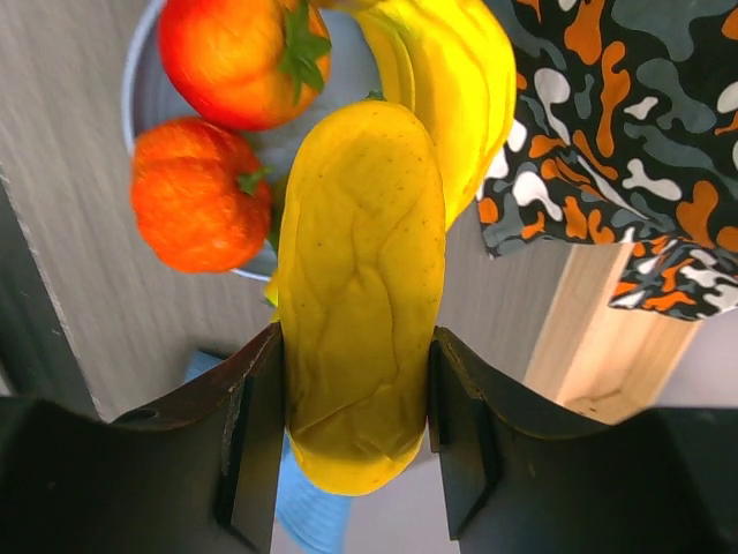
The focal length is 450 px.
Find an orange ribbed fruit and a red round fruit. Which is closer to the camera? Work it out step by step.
Orange ribbed fruit: pixel (197, 191), depth ≈ 20.3 cm
Red round fruit: pixel (236, 59), depth ≈ 18.2 cm
Compare the depths: 18.2 < 20.3
Closer to the camera: red round fruit
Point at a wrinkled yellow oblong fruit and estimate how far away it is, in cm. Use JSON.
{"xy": [359, 266], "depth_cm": 11.6}
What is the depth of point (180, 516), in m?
0.063
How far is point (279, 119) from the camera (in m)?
0.215
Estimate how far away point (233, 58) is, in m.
0.181
